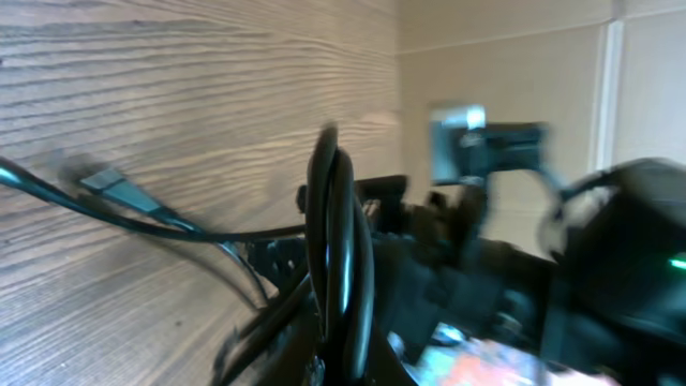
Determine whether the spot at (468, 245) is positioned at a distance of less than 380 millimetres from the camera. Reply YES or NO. YES.
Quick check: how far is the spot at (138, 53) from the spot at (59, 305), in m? Roughly 0.190 metres in a straight line.
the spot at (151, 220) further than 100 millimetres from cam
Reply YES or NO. YES.
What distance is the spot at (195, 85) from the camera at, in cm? I'd estimate 31.9 centimetres.
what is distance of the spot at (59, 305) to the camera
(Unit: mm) Roughly 229 millimetres.
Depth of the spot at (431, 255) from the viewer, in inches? I'd estimate 6.8 inches.
